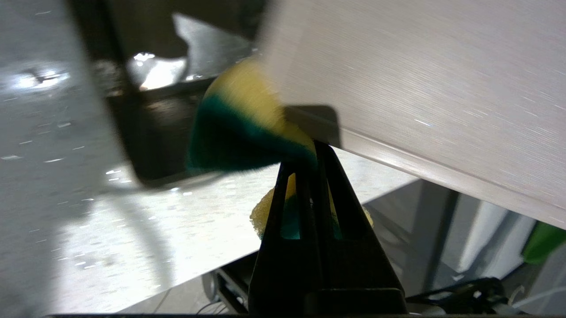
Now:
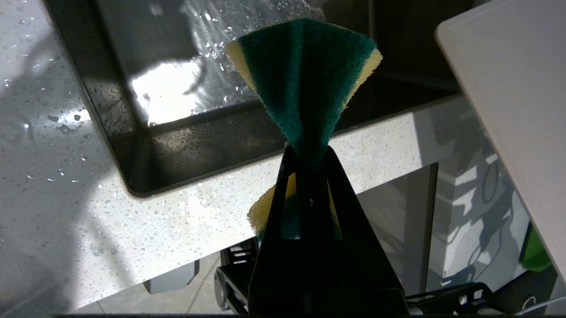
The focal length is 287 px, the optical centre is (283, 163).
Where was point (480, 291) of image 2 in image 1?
[494, 287]
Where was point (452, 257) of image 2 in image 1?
[468, 252]
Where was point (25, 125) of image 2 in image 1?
out of view
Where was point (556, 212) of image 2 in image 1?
out of view
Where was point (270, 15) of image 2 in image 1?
out of view
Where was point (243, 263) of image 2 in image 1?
hidden
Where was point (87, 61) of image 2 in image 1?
out of view
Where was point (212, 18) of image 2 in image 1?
out of view
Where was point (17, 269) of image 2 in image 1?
out of view
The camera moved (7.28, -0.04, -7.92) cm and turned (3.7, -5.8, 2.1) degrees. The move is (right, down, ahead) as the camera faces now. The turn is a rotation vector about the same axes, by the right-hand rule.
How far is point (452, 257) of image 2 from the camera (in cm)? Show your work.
In image 1: (468, 252)
Lens distortion: small
With the camera's turn undone = (468, 252) rotated by (-3.7, 5.8, -2.1) degrees = (521, 272)
Parallax in x = 521 - 452 = 69 px
Pixels from centre = 521 - 283 = 238 px
Depth = (focal length * move right - pixels from centre * move ahead) / parallax = (287 * 7.28 - 238 * (-7.92)) / 69 = (2089.36 - (-1884.96)) / 69 = 3974.32 / 69 = 57.6 cm
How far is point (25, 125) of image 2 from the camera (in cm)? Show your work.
In image 1: out of view, so can't triangulate
Depth ~ 24.0 cm
